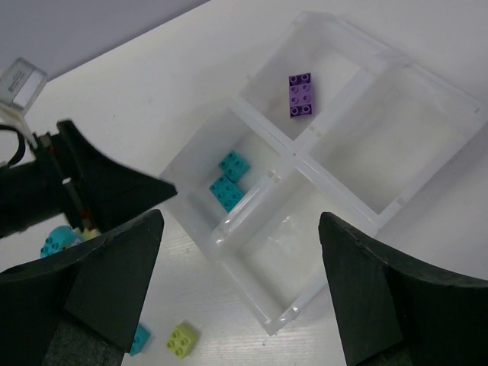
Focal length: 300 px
How wide does the hand have to open to take the purple brick? A rough figure will do. -> Approximately 32 millimetres.
please estimate depth for the purple brick
A rough figure will do. -> Approximately 416 millimetres.
